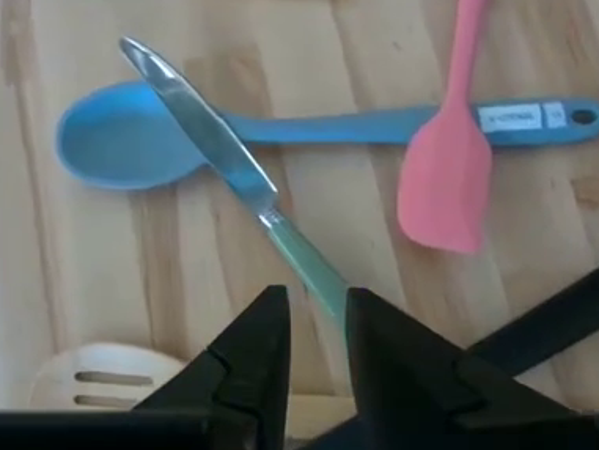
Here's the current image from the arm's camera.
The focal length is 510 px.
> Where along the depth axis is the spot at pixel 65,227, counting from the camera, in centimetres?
27.6cm
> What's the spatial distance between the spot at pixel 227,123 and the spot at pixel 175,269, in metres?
0.081m
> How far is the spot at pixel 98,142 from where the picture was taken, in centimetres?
26.2cm
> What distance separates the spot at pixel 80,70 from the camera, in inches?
11.3in
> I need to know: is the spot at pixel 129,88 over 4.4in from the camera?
yes
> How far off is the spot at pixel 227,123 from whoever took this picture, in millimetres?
253mm
